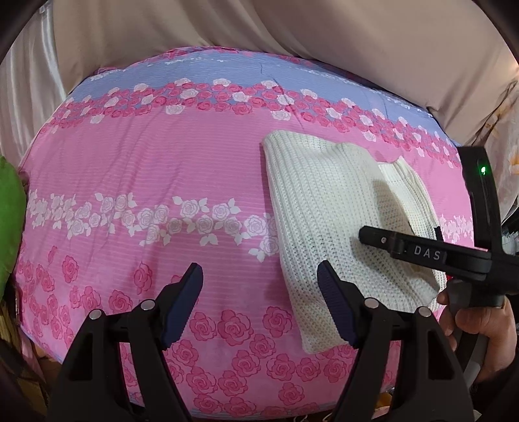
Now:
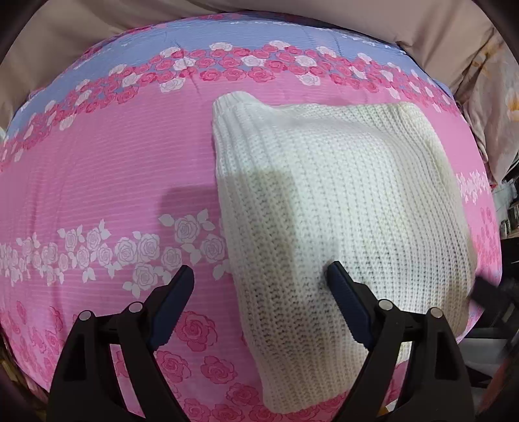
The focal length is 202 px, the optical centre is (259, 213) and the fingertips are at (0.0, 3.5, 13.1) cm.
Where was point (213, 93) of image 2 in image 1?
[313, 132]
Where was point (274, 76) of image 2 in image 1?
[349, 129]
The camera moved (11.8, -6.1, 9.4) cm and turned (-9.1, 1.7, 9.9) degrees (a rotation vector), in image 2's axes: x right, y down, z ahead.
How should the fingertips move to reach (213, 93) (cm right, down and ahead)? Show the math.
Same point in image 1: (313, 132)
Lens distortion: too large to triangulate
Depth by eye ~ 22.4 cm
Right of the camera ~ -6.0 cm
Down from the camera ~ -15.7 cm
Offset = (right, down, depth) - fingertips = (-6.0, -15.7, 22.4) - (0.0, 3.5, 13.1) = (-6.0, -19.2, 9.3) cm
Is that point where the fingertips would close? no
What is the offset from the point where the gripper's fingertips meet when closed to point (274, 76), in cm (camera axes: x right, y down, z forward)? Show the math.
Same point in image 1: (349, 129)
Lens distortion: too large to triangulate
Depth by eye ~ 24.7 cm
Right of the camera ~ 2.2 cm
Down from the camera ~ -20.3 cm
Offset = (right, down, depth) - fingertips = (2.2, -20.3, 24.7) - (0.0, 3.5, 13.1) = (2.2, -23.8, 11.6) cm
Is that point where the fingertips would close? no
